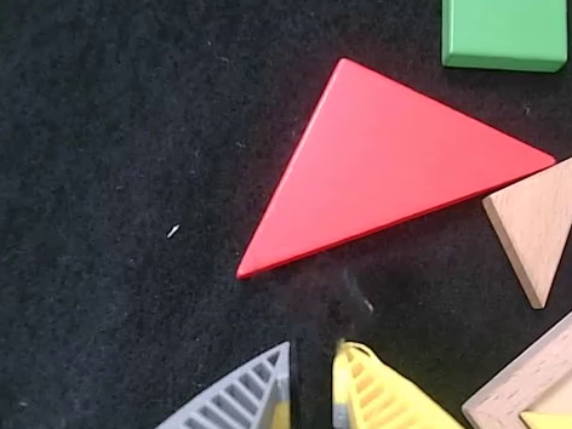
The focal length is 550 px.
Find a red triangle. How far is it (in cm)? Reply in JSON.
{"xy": [381, 169], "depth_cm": 14.8}
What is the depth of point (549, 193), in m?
0.152
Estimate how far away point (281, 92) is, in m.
0.158
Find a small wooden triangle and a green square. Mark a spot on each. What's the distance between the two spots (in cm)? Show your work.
Small wooden triangle: pixel (544, 223), depth: about 15.1 cm
Green square: pixel (504, 29), depth: about 15.7 cm
Offset across the image: about 5.6 cm
Depth offset = 15.7 - 15.1 = 0.6 cm
Total distance = sqrt(offset across the image^2 + depth offset^2) = sqrt(5.6^2 + 0.6^2) = 5.6 cm
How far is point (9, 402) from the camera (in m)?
0.147
